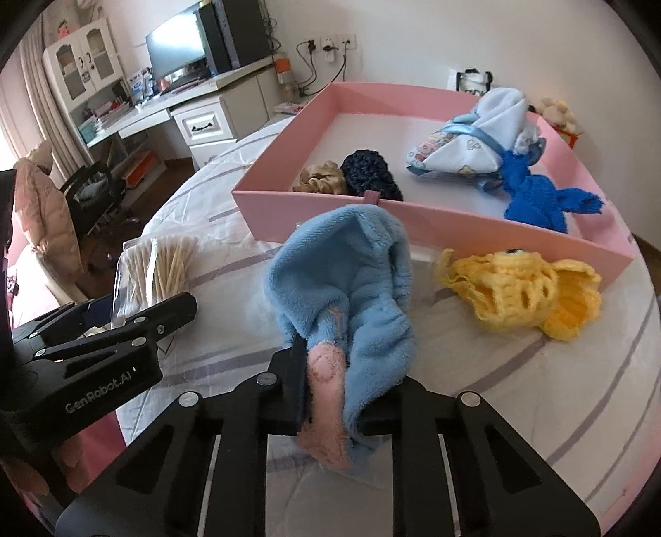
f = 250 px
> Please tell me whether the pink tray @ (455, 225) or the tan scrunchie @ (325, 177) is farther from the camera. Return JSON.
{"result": "tan scrunchie"}
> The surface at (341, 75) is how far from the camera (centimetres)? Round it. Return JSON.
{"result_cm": 102}
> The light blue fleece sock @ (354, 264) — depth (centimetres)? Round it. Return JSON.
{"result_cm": 10}
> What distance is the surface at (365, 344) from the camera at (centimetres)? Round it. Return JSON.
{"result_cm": 8}
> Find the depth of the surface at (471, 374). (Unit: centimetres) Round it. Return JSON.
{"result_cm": 11}
